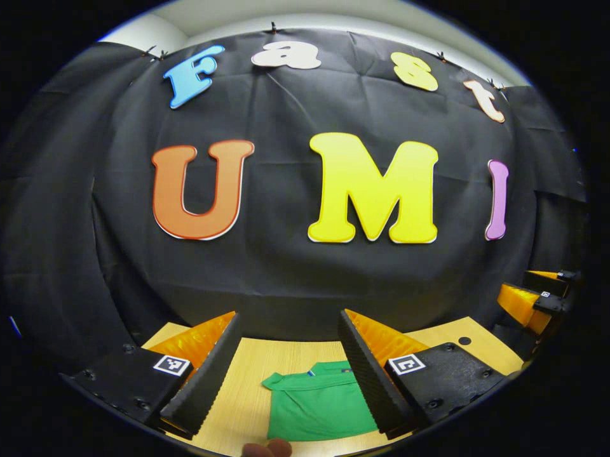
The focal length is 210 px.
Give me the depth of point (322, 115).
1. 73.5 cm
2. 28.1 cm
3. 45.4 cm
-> 3. 45.4 cm
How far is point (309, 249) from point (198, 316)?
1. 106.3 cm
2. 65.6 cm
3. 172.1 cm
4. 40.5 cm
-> 4. 40.5 cm
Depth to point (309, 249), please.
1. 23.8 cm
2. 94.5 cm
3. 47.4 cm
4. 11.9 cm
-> 3. 47.4 cm
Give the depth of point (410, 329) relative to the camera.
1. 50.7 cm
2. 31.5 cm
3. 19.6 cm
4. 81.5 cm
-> 1. 50.7 cm
